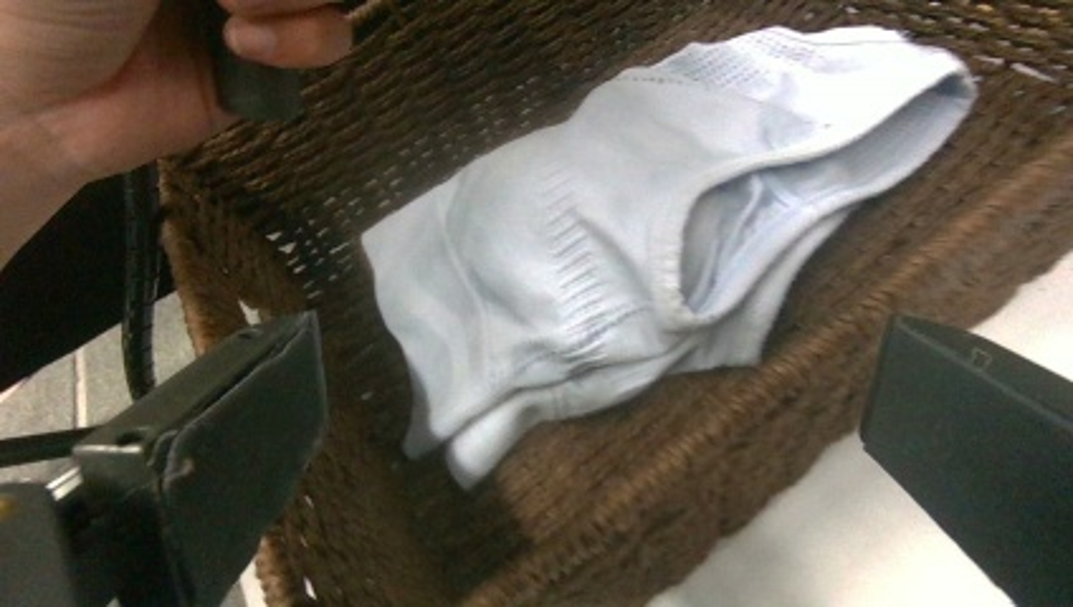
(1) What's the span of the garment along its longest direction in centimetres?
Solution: 29.7 centimeters
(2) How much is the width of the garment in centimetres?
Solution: 14.5 centimeters
